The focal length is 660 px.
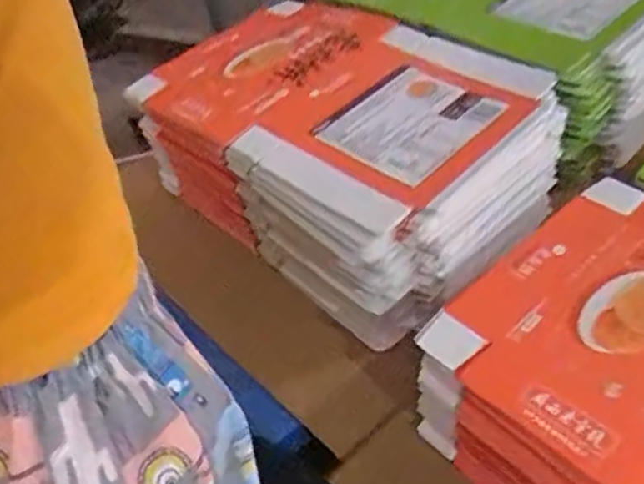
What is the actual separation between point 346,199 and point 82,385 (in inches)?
17.07

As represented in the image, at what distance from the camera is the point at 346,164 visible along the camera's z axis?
0.688m

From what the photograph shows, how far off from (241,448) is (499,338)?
32.0 cm

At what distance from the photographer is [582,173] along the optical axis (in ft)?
2.713

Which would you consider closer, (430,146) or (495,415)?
(495,415)

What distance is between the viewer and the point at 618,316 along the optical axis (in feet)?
1.781

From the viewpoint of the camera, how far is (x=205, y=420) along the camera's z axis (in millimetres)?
246

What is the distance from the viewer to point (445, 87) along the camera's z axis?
71.8cm

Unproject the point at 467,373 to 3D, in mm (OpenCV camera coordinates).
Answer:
(116, 105, 526)

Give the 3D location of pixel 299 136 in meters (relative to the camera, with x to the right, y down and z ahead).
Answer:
(-0.026, -0.119, 0.740)

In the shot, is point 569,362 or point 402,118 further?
point 402,118

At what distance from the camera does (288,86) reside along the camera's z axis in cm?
80.2

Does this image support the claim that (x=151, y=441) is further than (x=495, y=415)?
No

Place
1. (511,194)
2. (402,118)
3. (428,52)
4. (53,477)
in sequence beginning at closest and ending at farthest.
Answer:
(53,477), (511,194), (402,118), (428,52)

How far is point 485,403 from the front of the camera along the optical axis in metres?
0.518

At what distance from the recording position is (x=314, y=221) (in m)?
0.641

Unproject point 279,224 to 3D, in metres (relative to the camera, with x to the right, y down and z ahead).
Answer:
(-0.046, -0.020, 0.709)

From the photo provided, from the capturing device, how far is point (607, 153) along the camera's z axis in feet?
2.633

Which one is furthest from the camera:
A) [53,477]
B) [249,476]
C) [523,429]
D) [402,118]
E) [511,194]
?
[402,118]

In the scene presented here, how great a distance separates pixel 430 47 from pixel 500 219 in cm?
28.2

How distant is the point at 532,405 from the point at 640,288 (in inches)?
5.88

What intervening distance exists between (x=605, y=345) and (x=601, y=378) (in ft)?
0.114

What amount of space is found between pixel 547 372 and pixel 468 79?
0.399 metres
